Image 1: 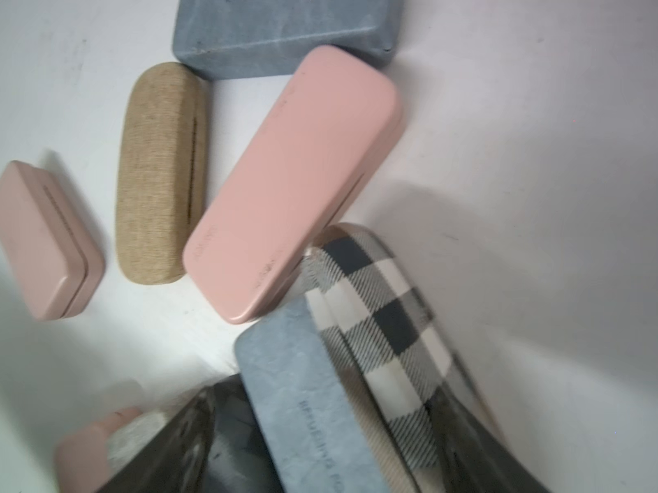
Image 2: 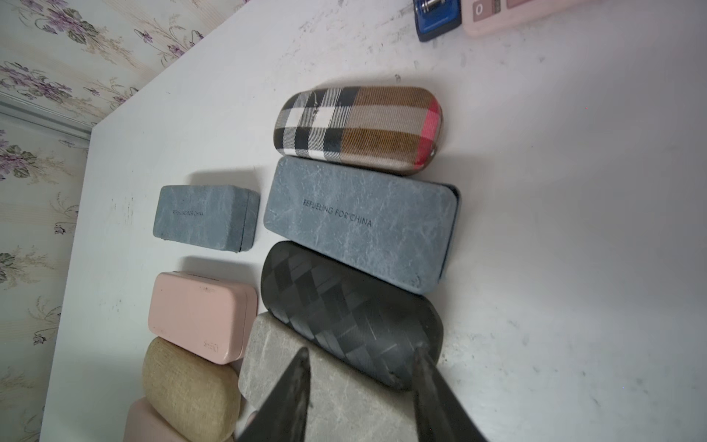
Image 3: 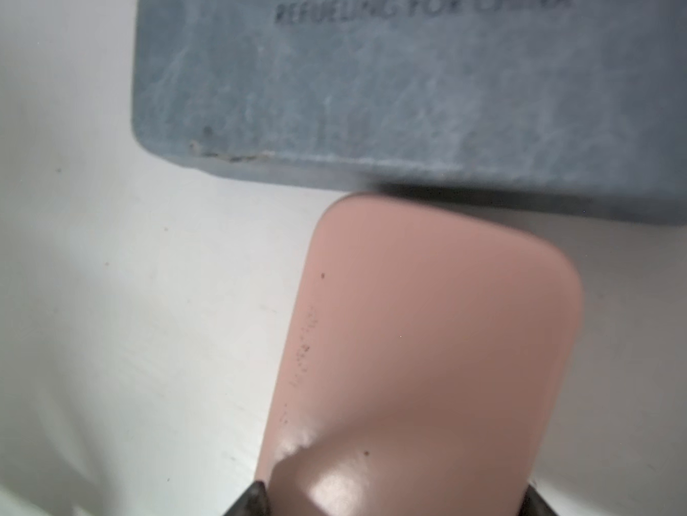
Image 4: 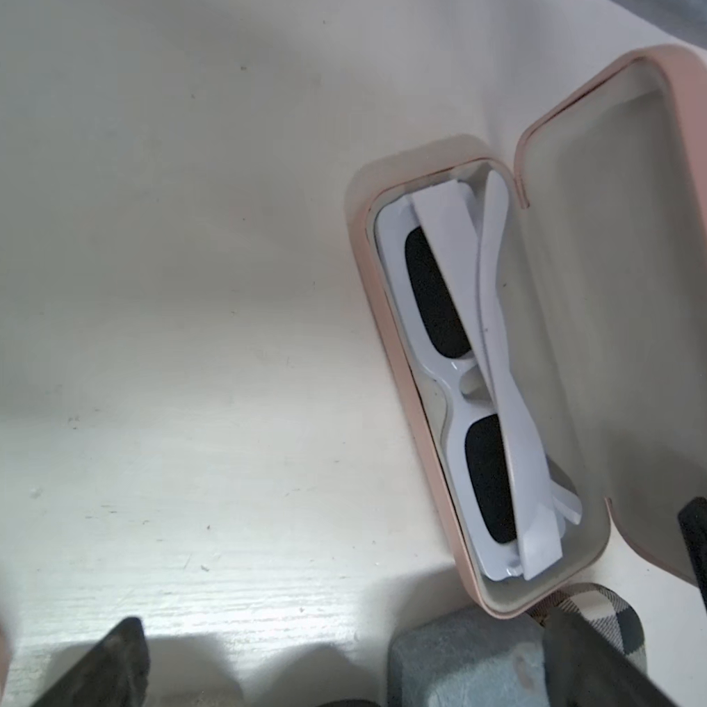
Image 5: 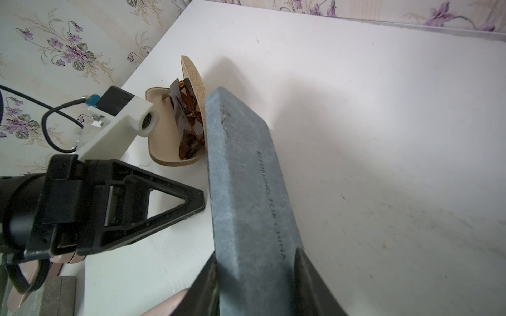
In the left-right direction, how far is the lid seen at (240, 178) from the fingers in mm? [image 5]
8 mm left
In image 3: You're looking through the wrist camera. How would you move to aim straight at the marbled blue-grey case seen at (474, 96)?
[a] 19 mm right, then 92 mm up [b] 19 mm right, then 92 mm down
a
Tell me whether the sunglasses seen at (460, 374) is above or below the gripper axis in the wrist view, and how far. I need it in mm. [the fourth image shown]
1 mm up
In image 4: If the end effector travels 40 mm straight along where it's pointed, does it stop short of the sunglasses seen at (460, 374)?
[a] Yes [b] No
a
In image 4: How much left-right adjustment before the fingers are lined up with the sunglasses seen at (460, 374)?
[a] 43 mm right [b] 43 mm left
a
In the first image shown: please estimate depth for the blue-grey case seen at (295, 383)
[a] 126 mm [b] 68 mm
a
